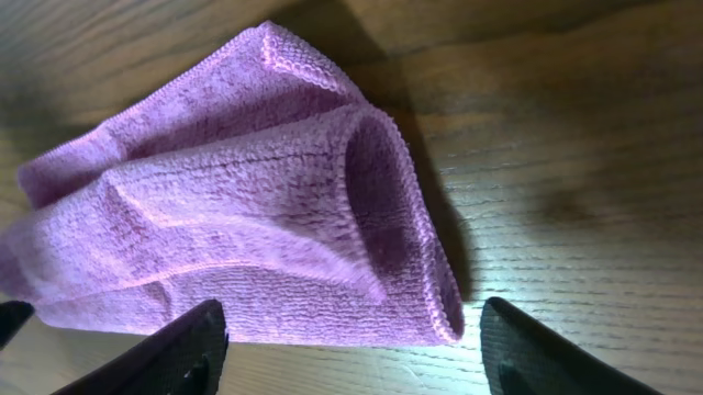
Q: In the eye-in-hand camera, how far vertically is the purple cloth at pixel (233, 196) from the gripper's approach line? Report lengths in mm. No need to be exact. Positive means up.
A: 21
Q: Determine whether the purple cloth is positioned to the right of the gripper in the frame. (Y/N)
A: N
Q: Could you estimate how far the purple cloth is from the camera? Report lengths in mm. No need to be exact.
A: 119
